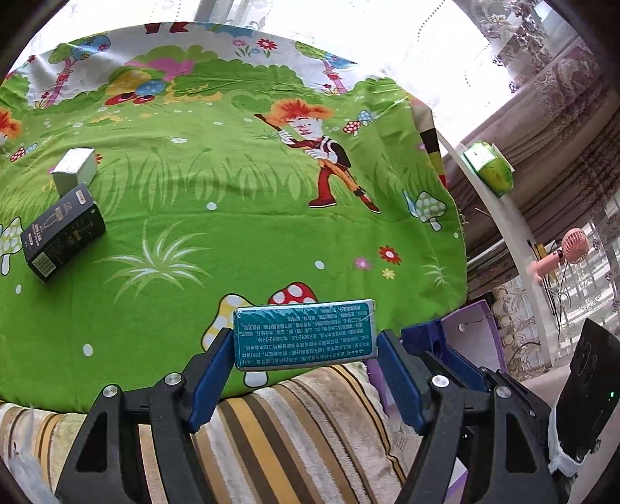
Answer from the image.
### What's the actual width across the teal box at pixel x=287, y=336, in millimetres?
29 millimetres

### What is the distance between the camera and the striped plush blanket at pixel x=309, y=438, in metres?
0.12 metres

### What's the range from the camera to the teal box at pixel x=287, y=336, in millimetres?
106 millimetres

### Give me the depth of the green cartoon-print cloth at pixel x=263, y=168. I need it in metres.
0.28 metres

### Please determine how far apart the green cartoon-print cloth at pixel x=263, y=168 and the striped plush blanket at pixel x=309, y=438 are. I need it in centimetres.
28 centimetres

